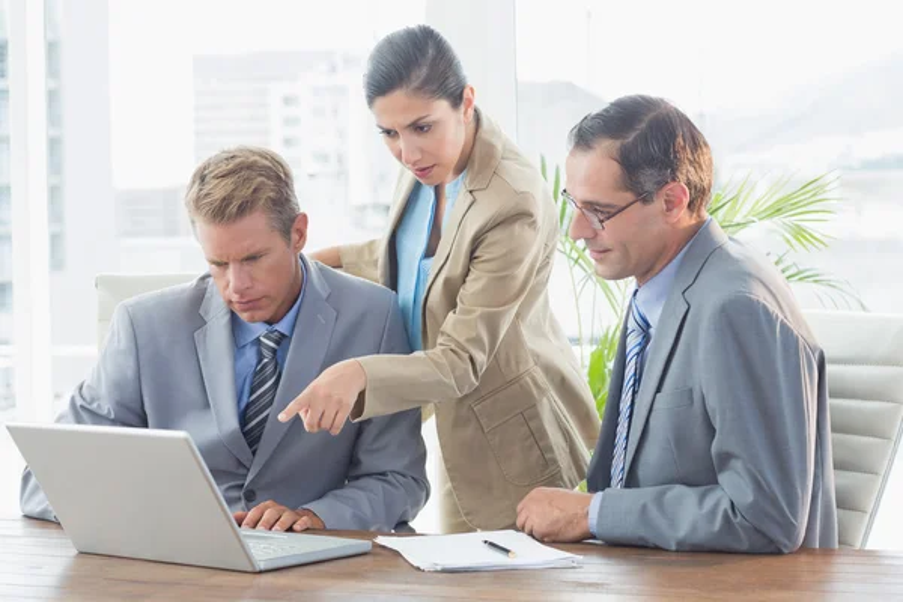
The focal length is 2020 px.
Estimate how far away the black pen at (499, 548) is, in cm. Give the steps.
Opposite edges: (483, 539), (515, 556)
Actual span across the view ~ 4.4 cm
Span in pixels = sqrt((515 - 483)**2 + (556 - 539)**2) = 36 px
Depth = focal length * actual span / span in pixels = 2020 * 4.4 / 36 = 246.9 cm
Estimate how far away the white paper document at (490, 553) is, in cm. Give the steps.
Opposite edges: (375, 539), (581, 562)
Actual span across the view ~ 25.3 cm
Span in pixels = sqrt((581 - 375)**2 + (562 - 539)**2) = 207 px
Depth = focal length * actual span / span in pixels = 2020 * 25.3 / 207 = 246.9 cm
